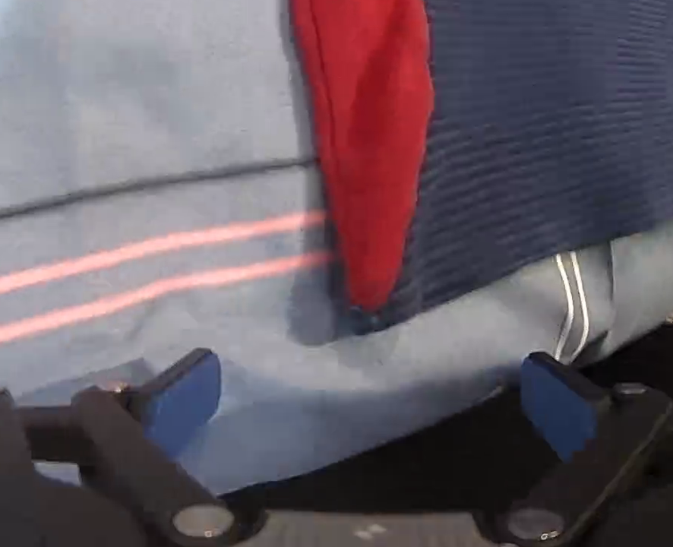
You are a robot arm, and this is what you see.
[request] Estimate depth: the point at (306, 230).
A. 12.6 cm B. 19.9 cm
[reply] B
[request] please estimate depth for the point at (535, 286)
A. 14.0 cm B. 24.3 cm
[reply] B
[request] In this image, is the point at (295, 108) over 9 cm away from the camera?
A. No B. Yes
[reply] B
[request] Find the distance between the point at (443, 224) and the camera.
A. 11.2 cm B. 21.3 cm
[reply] B
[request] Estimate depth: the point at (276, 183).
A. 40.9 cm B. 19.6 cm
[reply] B
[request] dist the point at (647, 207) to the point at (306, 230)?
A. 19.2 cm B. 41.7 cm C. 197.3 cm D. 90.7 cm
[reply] A
